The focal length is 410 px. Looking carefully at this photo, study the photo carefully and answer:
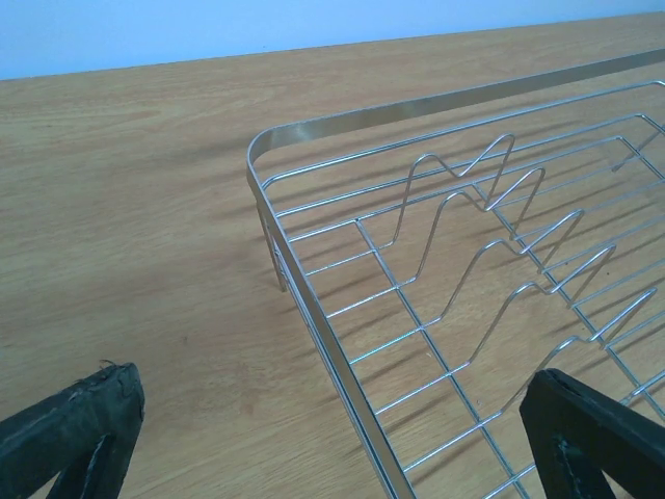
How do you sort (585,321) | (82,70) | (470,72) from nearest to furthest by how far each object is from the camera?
1. (585,321)
2. (82,70)
3. (470,72)

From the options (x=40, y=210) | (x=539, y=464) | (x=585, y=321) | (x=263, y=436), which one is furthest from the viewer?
(x=585, y=321)

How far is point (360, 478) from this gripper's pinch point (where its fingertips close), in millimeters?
158

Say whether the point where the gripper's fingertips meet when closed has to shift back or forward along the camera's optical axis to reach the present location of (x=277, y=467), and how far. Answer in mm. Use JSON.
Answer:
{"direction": "forward", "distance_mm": 123}

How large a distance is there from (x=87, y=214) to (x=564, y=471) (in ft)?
1.00

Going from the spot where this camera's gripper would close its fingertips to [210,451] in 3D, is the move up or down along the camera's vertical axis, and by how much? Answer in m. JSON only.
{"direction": "down", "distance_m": 0.077}

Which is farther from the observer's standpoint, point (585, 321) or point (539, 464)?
point (585, 321)

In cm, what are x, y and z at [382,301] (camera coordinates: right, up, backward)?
(3.7, -3.9, -28.3)

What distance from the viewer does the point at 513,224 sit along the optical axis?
13.48 inches

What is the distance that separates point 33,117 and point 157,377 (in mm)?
243

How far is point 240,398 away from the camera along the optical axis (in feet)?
0.77

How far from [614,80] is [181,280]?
559mm

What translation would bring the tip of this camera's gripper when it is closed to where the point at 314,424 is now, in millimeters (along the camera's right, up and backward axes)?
(-9, -69, -138)

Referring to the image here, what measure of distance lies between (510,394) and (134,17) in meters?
0.42

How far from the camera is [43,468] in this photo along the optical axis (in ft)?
0.21

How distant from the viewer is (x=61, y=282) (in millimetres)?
255

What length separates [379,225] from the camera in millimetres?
319

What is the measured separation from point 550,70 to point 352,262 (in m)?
0.39

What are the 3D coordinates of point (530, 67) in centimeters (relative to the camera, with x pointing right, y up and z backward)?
(24.3, 21.6, -48.6)

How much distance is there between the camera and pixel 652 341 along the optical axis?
0.30 m

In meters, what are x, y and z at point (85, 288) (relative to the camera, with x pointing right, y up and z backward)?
(-0.154, -0.027, -0.255)

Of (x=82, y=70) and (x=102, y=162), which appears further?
(x=82, y=70)

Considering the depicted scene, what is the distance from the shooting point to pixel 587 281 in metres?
0.32

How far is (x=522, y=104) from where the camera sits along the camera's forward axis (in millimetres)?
441

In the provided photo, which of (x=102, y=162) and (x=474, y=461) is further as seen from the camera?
(x=102, y=162)

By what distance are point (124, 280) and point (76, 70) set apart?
0.23 m

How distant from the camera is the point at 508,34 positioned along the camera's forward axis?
52.2 cm
